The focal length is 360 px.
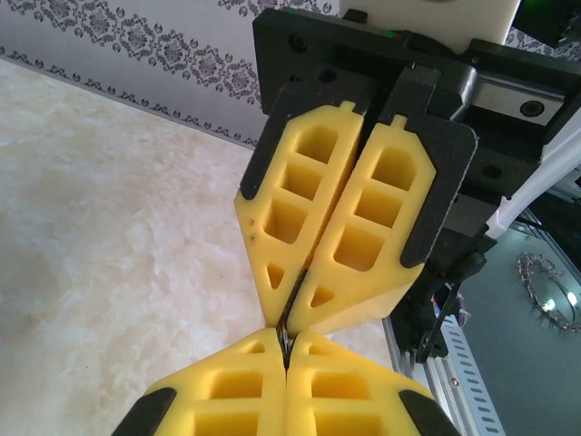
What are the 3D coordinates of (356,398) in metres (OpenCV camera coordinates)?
(0.015, 0.036, 0.073)

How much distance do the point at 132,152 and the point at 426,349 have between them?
453mm

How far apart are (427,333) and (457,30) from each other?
1.312ft

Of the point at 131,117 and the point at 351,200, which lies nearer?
the point at 351,200

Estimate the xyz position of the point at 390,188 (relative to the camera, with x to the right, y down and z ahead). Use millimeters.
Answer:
(27, -8, 92)

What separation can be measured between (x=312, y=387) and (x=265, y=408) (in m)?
0.014

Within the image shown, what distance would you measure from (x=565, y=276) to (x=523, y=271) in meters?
0.143

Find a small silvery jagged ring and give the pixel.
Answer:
[546,292]

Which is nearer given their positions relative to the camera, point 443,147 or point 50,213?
point 443,147

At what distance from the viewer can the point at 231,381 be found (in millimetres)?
73

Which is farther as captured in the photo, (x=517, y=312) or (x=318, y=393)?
(x=517, y=312)

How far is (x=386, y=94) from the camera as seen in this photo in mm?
108

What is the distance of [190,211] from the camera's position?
451mm

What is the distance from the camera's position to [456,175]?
89 mm

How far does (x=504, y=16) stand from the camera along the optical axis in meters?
0.098

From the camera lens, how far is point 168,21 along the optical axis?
0.566 m

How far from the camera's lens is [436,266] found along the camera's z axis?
0.420m

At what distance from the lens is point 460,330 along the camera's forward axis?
493 millimetres
